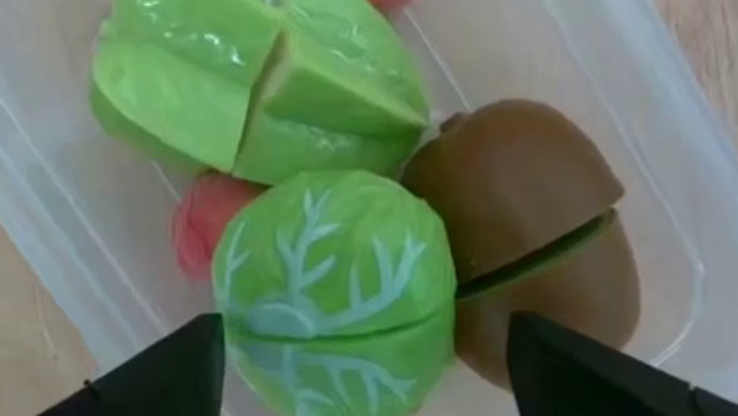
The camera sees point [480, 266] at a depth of 12 centimetres.
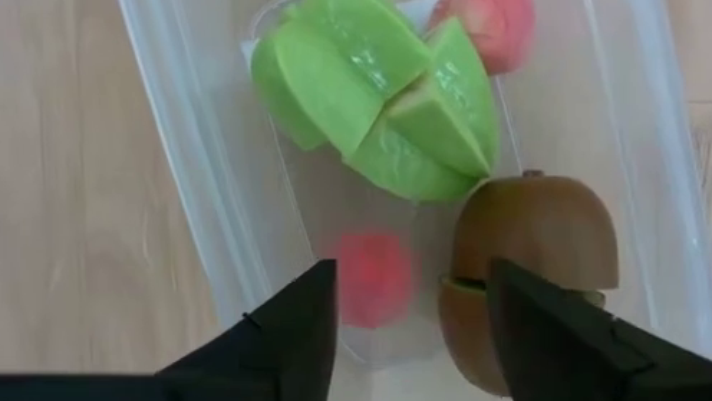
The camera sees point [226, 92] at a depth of 15 centimetres.
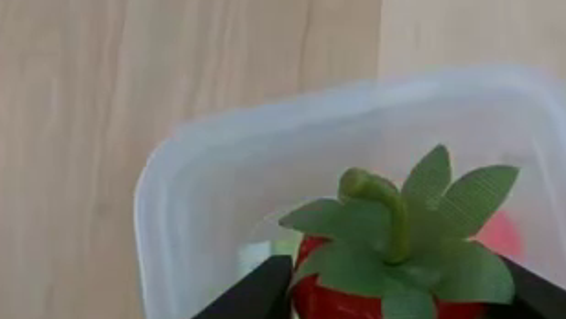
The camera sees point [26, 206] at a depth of 21 centimetres.
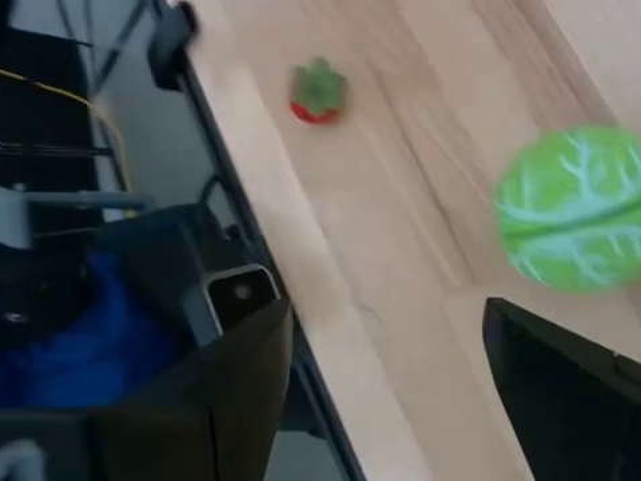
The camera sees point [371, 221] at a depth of 21 centimetres.
